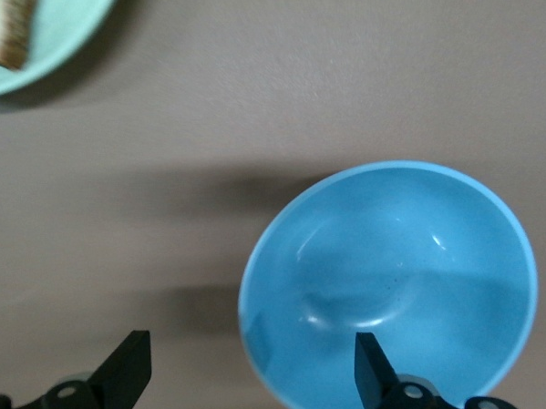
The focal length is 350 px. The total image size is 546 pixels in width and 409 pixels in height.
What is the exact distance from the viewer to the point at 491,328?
0.17 meters

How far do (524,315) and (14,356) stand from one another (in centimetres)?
29.2

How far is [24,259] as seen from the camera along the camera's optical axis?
0.21m

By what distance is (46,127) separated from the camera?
19.4 cm

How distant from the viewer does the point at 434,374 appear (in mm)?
187

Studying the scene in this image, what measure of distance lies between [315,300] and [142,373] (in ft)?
0.33

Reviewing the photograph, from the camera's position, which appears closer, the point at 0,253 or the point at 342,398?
the point at 342,398

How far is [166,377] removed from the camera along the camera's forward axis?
227mm

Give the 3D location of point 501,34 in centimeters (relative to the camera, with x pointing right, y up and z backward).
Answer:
(12.3, 9.1, -18.7)

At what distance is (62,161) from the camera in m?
0.20

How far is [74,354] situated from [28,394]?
4.3cm

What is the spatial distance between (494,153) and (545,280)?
9.0cm

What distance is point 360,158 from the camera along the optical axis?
0.656 ft

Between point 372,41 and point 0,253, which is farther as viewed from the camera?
point 0,253

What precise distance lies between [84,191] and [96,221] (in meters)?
0.02

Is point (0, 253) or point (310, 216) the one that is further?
point (0, 253)

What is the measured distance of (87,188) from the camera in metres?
0.20

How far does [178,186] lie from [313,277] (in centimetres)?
9.3

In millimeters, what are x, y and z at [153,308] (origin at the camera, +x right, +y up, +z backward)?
(-74, -64, -217)

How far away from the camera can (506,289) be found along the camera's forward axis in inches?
6.66

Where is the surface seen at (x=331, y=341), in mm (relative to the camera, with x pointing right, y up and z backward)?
(34, -80, -205)
